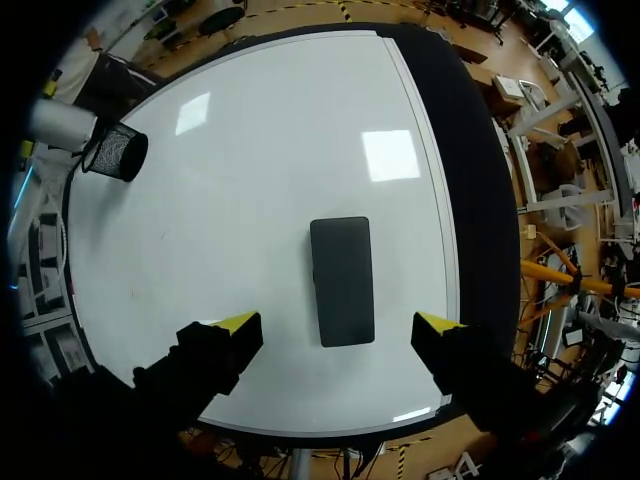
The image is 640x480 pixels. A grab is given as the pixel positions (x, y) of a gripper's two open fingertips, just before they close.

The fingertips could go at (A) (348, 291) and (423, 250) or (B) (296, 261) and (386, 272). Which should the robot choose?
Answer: B

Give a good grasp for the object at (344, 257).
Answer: [[305, 280], [379, 275]]

